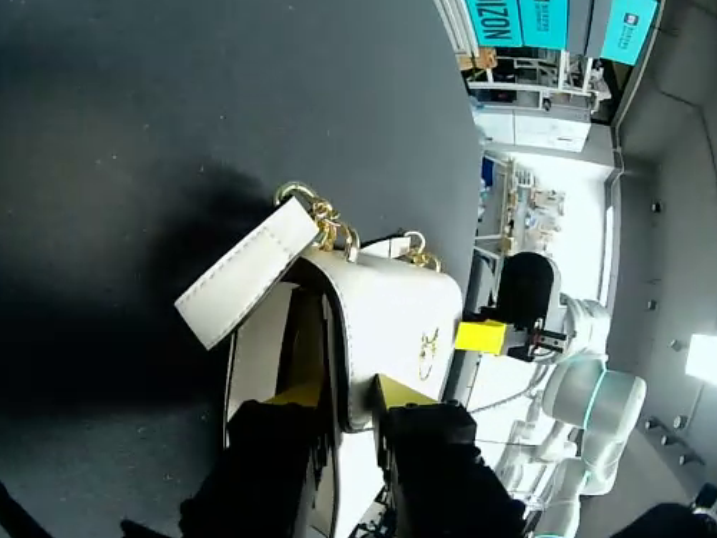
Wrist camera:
Operator: Depth estimate for the bag seen at <388, 318>, please.
A: 256 millimetres
B: 130 millimetres
C: 66 millimetres
Robot: B
Operator: please estimate depth for the surface at <487, 191>
A: 4482 millimetres
B: 6822 millimetres
Robot: A
Operator: The surface at <472, 98> or the surface at <401, 90>, farther from camera?
A: the surface at <401, 90>
B: the surface at <472, 98>
Robot: B
Operator: Quick one: the surface at <369, 118> or the surface at <226, 170>, which is farther out from the camera?
A: the surface at <226, 170>
B: the surface at <369, 118>
Robot: B
Operator: Can you tell how far the surface at <299, 228> is from the camera?
A: 46 millimetres
B: 98 millimetres
Robot: B
Operator: Estimate depth: the surface at <285, 258>.
A: 93 millimetres
B: 170 millimetres
C: 51 millimetres
D: 309 millimetres
Robot: A
